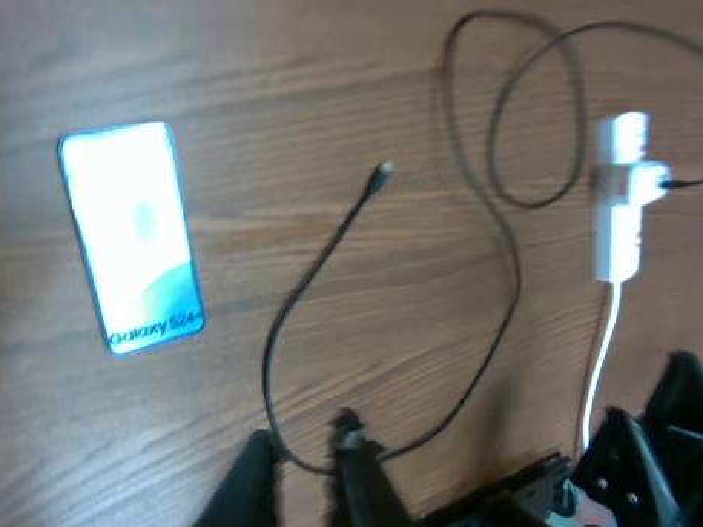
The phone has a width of 0.076 m.
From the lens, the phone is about 0.347 m away.
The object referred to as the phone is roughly 0.160 m long.
